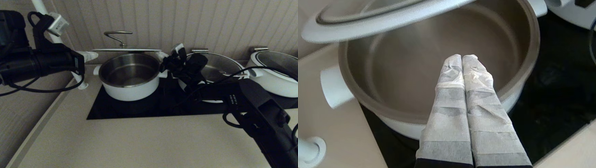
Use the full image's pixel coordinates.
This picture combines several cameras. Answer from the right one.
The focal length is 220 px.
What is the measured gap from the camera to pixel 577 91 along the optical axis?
407mm

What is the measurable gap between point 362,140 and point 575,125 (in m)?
0.367

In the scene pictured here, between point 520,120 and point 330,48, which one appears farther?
point 330,48

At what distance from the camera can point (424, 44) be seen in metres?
0.484

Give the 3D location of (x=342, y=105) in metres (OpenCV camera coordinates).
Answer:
(-0.205, 0.043, 0.432)

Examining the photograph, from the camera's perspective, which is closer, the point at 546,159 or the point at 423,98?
the point at 546,159

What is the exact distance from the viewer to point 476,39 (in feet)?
1.521

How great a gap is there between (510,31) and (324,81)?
0.343 m

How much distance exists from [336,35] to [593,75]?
0.436 meters

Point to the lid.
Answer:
(429,7)

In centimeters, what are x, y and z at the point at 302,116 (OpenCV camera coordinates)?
(-28.3, 6.4, 43.0)

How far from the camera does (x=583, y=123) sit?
0.377 m

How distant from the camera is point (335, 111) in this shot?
0.428m

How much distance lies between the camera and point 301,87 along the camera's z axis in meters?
0.467

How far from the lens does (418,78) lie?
445 mm

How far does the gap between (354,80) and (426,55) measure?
0.174m

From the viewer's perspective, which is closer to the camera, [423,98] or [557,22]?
[423,98]

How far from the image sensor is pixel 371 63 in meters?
0.442
